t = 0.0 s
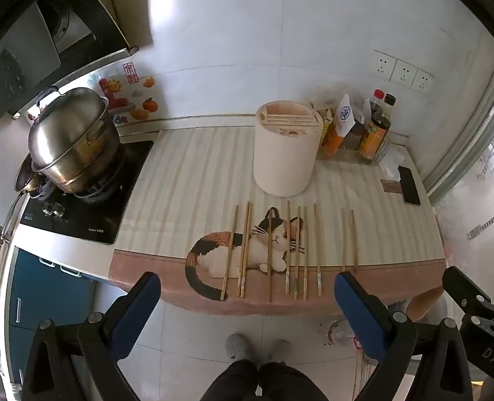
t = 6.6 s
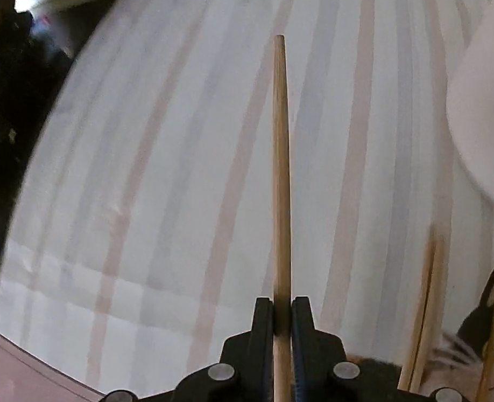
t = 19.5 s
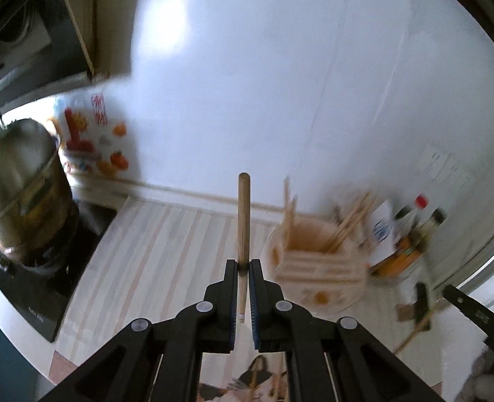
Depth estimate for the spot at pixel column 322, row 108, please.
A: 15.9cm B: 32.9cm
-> B: 32.9cm
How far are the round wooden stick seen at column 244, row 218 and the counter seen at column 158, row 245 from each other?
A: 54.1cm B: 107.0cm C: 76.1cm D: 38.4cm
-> D: 38.4cm
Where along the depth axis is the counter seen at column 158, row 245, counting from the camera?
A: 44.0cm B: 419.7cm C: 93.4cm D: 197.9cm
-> A: 44.0cm
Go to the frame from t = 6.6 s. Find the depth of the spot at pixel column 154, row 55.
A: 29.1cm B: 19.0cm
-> A: 29.1cm
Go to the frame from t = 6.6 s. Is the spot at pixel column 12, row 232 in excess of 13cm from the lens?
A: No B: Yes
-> B: Yes
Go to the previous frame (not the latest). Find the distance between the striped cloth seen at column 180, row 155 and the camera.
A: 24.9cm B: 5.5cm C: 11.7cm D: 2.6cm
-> A: 24.9cm
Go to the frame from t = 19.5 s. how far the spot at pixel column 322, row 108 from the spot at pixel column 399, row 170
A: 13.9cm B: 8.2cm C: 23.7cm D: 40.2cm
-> C: 23.7cm
